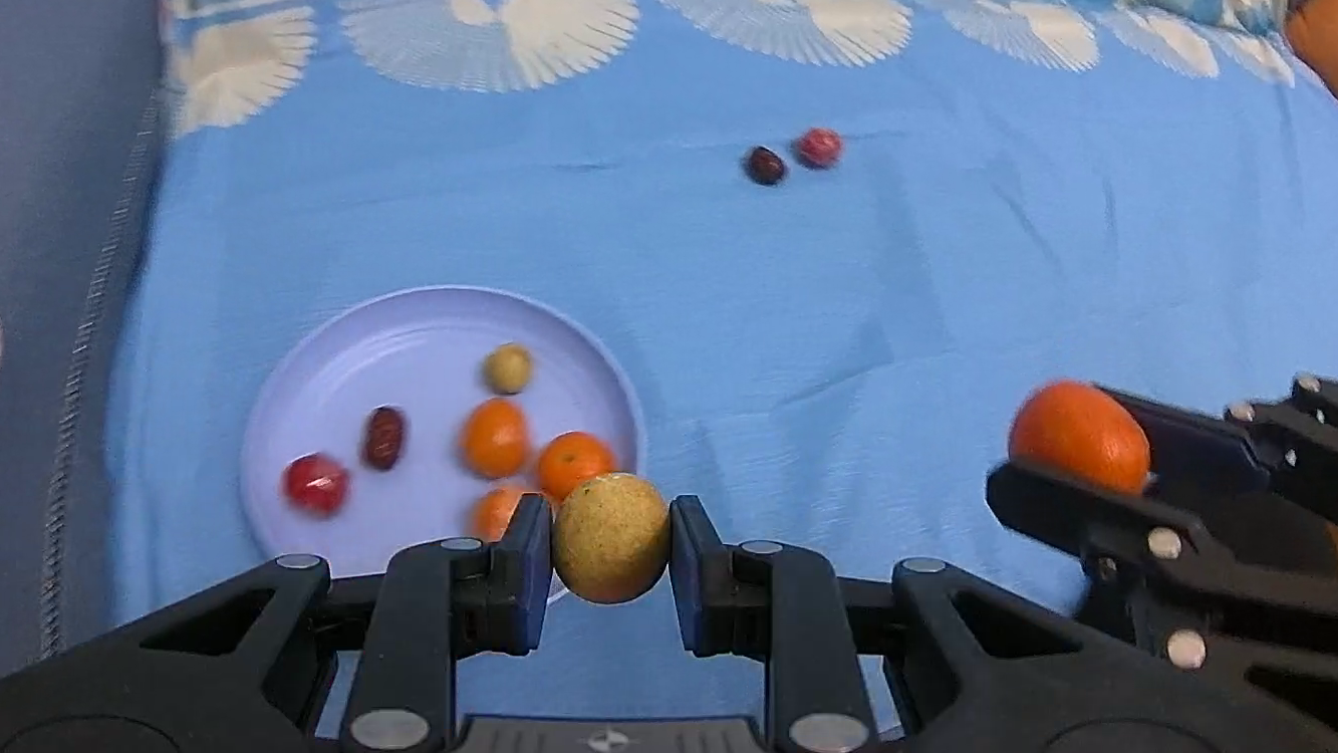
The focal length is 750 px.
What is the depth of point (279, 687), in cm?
6.9
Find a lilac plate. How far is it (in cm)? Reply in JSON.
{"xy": [355, 353], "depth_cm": 40.1}
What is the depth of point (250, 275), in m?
0.45
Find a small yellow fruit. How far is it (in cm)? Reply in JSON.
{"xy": [611, 536], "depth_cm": 13.3}
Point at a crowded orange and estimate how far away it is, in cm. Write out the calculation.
Position in the image: (496, 435)
Edges: (460, 444), (528, 434)
Span in pixels = √((528 - 460)² + (444 - 434)²) = 69 px
Physical span ≈ 3.4 cm
Distance = focal length × physical span / span in pixels = 750 × 3.4 / 69 = 37.0 cm
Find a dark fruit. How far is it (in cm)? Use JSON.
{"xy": [765, 164], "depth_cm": 52.8}
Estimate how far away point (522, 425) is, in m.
0.36
